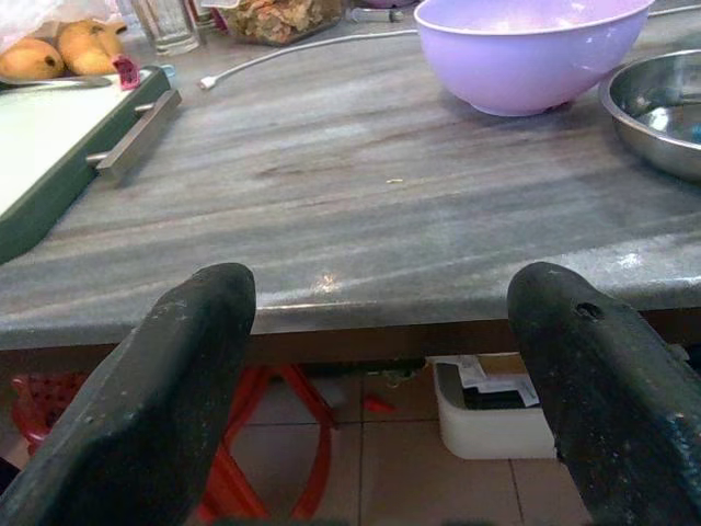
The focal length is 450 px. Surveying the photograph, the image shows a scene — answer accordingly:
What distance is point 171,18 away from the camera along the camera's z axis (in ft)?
1.785

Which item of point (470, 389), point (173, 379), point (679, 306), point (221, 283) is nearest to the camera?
point (173, 379)

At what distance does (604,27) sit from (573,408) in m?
0.225

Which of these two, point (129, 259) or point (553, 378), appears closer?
point (553, 378)

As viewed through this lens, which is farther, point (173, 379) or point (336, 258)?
point (336, 258)

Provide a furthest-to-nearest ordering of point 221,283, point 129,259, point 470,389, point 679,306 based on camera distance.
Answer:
point 470,389 > point 129,259 > point 679,306 > point 221,283

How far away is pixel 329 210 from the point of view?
0.791 feet

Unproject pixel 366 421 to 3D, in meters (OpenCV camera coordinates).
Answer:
(0.023, 0.315, 0.883)

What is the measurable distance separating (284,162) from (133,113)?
0.167 m

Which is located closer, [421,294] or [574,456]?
[574,456]

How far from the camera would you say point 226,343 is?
82mm

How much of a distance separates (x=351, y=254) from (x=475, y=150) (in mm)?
112

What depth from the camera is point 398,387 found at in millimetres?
917

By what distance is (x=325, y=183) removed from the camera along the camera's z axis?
10.34 inches

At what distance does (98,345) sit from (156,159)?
0.529ft

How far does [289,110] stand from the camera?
35.5cm

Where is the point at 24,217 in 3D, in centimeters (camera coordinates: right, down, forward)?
(-19.0, -2.7, 25.3)

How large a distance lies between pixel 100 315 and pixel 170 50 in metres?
0.472

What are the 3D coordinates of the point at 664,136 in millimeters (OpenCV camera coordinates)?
(142, -58, 201)

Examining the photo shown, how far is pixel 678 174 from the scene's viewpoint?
21.4 centimetres

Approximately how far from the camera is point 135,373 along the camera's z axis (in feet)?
0.200

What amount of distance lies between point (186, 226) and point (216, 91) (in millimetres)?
225

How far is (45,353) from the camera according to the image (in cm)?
21.3
